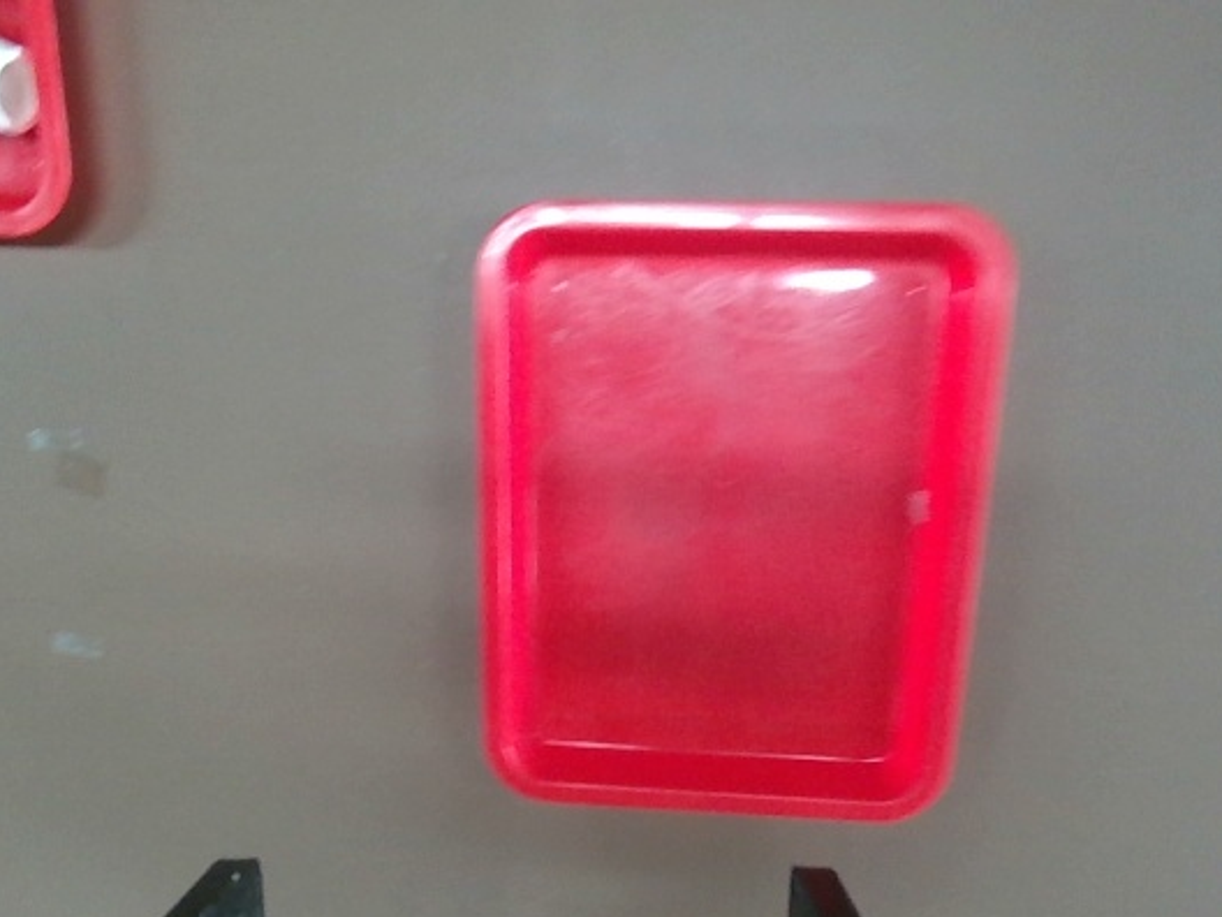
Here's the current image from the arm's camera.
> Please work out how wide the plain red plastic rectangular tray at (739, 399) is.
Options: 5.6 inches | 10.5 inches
10.5 inches
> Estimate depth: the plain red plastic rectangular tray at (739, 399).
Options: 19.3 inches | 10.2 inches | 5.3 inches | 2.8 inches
19.3 inches
